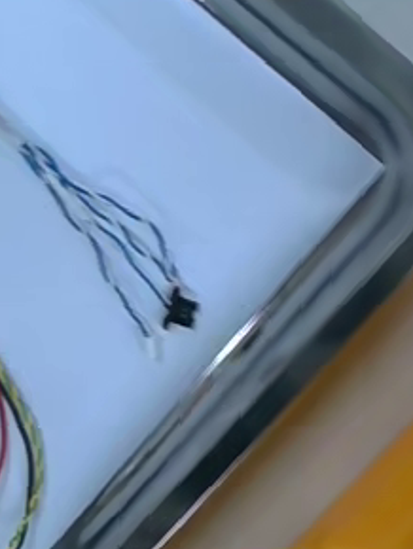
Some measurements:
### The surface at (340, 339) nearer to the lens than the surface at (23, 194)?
yes

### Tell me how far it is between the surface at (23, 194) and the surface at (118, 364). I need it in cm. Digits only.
6.7

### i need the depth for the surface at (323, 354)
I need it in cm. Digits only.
22.2

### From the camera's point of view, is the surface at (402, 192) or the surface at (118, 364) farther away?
surface at (118, 364)

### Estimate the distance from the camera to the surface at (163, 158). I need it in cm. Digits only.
24.8

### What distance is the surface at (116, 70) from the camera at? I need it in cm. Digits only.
24.4

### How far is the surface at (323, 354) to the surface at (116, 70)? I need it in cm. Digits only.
11.2

